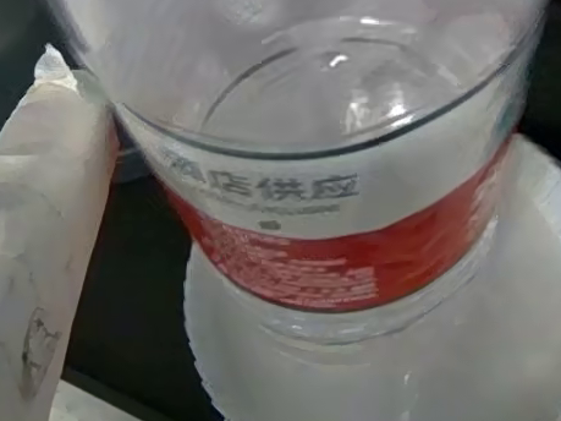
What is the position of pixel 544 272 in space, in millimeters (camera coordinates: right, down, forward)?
(64, 15, 187)

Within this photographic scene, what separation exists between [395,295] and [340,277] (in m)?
0.016

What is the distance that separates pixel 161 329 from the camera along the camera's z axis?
0.211 meters

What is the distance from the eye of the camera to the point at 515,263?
19.0cm

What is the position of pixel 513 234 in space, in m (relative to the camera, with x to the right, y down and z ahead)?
(0.058, 0.006, 0.192)

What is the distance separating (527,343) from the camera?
0.602ft

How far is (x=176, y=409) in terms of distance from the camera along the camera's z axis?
202mm

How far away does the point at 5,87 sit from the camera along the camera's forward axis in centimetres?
19.3

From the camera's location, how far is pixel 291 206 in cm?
10.0

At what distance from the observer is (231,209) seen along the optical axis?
0.346ft

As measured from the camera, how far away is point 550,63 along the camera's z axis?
17.7 cm

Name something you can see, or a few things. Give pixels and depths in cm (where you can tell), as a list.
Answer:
- white coaster (414, 408): 18.3 cm
- tray bottle (314, 17)
